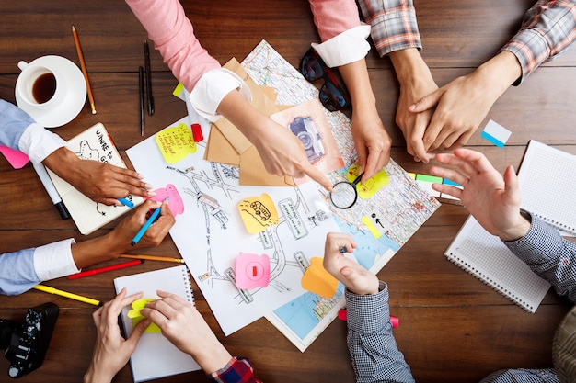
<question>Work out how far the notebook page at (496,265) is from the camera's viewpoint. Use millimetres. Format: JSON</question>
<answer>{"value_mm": 1055}</answer>
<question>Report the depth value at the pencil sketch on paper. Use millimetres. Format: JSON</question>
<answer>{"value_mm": 1075}</answer>
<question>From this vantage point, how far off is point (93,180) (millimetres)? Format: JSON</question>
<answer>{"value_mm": 1070}</answer>
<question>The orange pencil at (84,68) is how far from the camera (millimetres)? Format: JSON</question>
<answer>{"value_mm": 1117}</answer>
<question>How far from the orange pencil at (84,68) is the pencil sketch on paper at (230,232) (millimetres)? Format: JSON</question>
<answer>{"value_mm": 439}</answer>
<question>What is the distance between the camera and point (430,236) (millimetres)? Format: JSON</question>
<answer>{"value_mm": 1069}</answer>
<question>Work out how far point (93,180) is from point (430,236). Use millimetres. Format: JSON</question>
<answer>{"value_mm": 648}</answer>
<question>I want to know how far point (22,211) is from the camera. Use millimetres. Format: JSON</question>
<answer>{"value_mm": 1100}</answer>
